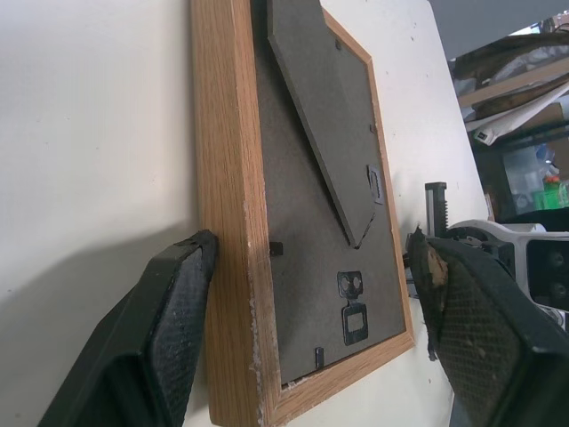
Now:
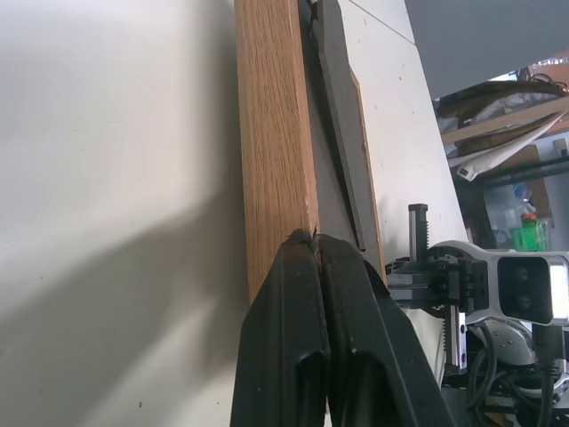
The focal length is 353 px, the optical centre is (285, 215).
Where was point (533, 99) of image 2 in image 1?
[559, 52]
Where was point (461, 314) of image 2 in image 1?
hidden
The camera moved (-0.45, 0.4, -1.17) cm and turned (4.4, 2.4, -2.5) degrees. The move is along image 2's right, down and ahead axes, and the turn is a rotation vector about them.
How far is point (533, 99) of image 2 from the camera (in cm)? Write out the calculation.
Match in image 1: (559, 52)
Lens distortion: small
Without the rotation = (559, 52) rotated by (-4.4, -2.4, 2.5) degrees = (534, 99)
Shift in x = 534 - 533 = 1 px, too small to triangulate
Estimated depth ≈ 108.0 cm
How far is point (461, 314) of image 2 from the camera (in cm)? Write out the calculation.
Match in image 1: hidden, so can't triangulate
Estimated depth ≈ 23.9 cm
